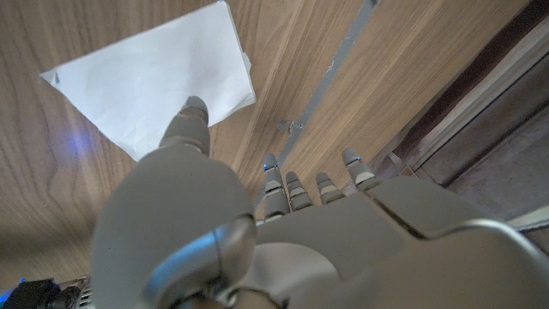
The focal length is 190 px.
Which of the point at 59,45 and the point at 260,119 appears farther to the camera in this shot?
the point at 260,119

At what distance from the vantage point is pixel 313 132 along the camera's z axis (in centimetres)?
31.4

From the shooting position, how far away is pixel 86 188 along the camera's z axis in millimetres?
234

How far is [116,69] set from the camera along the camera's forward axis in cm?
16.0

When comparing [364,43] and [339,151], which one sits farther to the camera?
[339,151]

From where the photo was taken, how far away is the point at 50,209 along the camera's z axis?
0.780ft

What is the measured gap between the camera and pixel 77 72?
152 millimetres

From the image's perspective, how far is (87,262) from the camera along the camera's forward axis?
34.5cm

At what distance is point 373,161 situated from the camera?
47.0 cm

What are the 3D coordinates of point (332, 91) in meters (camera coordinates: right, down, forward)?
(0.086, -0.087, 0.265)

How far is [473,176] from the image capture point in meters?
0.307

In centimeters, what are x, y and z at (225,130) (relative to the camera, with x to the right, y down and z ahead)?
(-5.8, -3.5, 24.6)

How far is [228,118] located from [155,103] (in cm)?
7.8

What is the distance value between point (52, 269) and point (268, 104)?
44.5 centimetres

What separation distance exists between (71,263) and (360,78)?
547 mm

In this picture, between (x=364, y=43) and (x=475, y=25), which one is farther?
(x=475, y=25)

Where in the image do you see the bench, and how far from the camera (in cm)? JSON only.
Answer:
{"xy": [77, 196], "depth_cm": 23.9}

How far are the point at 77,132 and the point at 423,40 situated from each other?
42.0 cm
